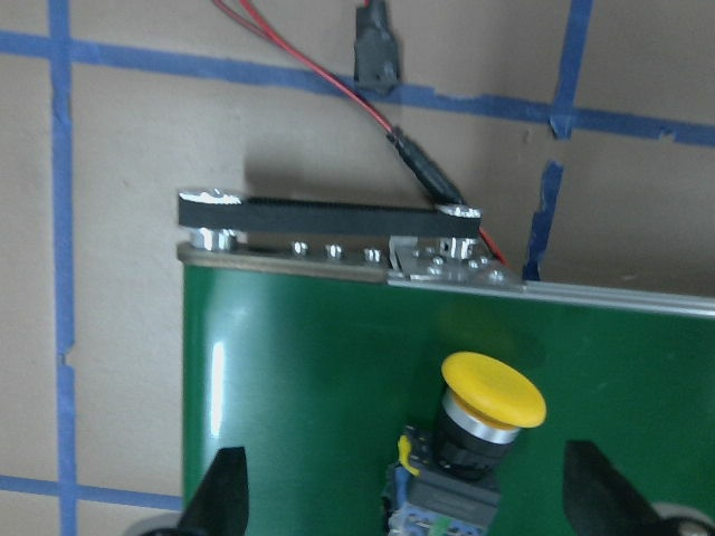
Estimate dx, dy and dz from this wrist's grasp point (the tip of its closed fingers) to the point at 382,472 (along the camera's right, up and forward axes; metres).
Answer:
(-0.003, -0.028, 0.057)

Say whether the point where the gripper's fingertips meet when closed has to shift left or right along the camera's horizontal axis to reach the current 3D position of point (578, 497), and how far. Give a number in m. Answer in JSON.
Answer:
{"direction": "right", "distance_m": 0.044}

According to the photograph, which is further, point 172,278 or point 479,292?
point 172,278

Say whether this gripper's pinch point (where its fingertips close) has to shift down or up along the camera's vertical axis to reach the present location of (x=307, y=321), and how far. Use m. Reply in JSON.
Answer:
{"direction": "up", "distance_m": 0.038}

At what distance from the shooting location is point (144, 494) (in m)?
0.303

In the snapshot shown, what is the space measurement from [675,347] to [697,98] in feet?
0.425

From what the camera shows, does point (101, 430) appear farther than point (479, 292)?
Yes

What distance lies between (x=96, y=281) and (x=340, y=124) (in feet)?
0.497

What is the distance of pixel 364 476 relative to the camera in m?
0.217

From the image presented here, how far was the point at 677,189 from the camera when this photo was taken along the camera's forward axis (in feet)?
0.856

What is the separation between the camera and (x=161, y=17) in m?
0.242

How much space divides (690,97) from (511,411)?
0.600 feet

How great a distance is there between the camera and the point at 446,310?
20.1 centimetres

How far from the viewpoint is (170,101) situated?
25.1 centimetres

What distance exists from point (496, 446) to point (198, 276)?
0.423 ft

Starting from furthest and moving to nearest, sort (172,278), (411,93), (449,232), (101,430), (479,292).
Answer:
(101,430)
(172,278)
(411,93)
(449,232)
(479,292)

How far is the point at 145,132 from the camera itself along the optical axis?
0.834ft

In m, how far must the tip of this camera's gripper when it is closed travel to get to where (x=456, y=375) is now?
0.046

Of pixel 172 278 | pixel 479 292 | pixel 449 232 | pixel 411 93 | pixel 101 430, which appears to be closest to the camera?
pixel 479 292

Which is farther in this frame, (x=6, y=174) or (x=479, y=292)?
(x=6, y=174)

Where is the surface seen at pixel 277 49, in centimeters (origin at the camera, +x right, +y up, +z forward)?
(-3.9, 10.4, 24.5)

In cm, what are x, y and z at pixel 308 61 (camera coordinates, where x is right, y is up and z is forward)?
(-2.4, 9.9, 24.5)

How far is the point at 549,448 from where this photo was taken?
214mm

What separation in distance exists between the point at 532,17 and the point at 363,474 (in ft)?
0.722

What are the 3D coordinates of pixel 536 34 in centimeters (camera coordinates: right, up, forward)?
(8.3, 11.1, 24.3)

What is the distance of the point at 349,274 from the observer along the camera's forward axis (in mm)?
197

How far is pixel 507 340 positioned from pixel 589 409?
0.151ft
